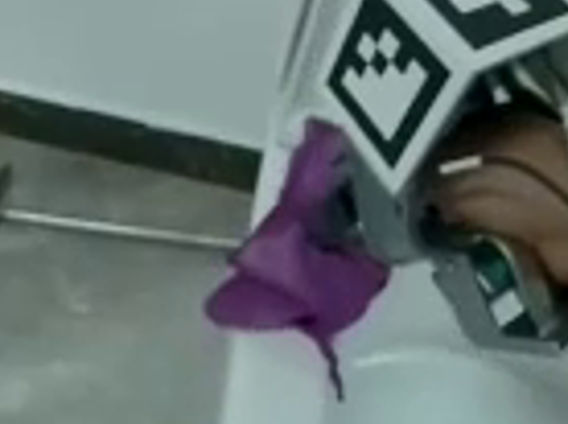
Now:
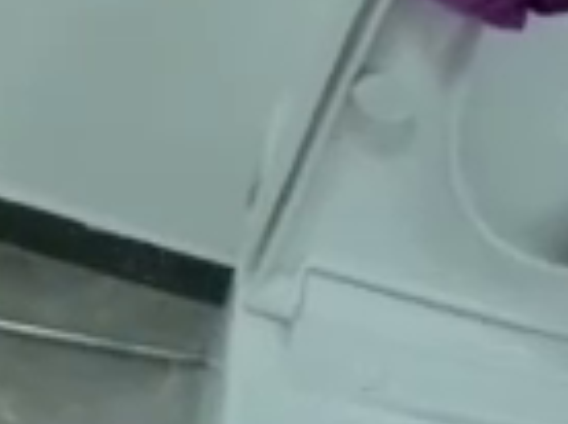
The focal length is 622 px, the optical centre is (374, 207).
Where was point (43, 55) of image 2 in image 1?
out of view
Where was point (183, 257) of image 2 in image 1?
[241, 150]
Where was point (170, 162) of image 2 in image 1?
[223, 53]
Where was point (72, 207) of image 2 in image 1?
[132, 109]
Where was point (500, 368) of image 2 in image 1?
hidden
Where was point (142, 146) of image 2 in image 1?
[193, 39]
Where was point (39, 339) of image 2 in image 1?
[107, 236]
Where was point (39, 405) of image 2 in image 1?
[107, 296]
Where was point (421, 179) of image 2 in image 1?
out of view
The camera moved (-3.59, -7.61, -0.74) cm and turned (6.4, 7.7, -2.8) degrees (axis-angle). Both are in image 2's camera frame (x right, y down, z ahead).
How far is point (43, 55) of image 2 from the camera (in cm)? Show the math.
In image 1: out of view, so can't triangulate
Depth by eye: about 77.4 cm
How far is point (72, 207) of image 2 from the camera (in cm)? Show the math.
In image 1: (132, 109)
Lens distortion: too large to triangulate
Depth by eye: about 91.6 cm
